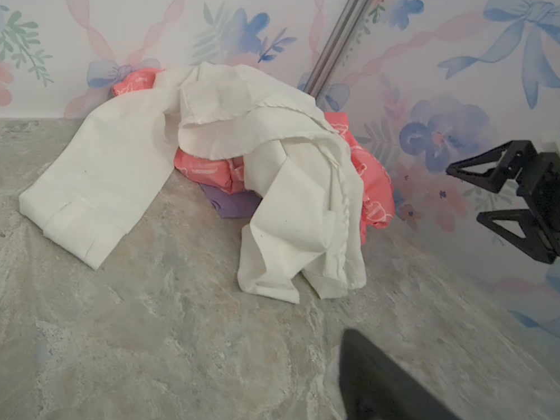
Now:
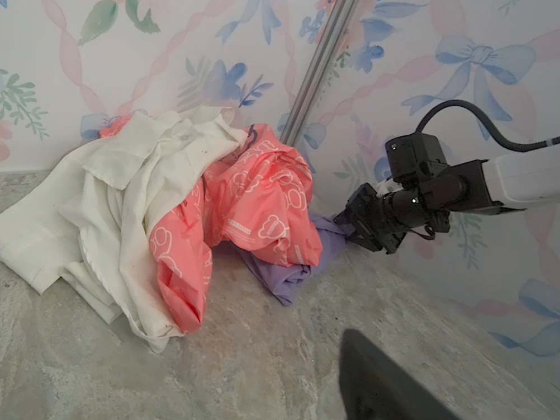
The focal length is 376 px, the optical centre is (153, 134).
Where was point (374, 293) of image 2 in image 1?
[390, 264]
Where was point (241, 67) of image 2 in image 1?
[263, 18]
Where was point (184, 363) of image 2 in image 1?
[186, 325]
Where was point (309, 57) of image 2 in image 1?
[338, 10]
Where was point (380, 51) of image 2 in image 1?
[419, 5]
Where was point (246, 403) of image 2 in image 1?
[250, 370]
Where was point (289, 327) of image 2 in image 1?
[299, 294]
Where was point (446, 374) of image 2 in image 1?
[462, 351]
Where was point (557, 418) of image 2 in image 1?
out of view
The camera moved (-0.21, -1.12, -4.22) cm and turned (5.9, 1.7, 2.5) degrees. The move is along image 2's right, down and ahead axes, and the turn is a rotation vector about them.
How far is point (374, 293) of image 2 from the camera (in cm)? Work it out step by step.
Match in image 1: (390, 264)
Lens distortion: small, but non-square pixels can throw off triangulation
Depth by eye ≈ 60.9 cm
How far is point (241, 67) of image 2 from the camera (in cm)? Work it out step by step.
Match in image 1: (263, 18)
Lens distortion: small, but non-square pixels can throw off triangulation
Depth by eye ≈ 83.1 cm
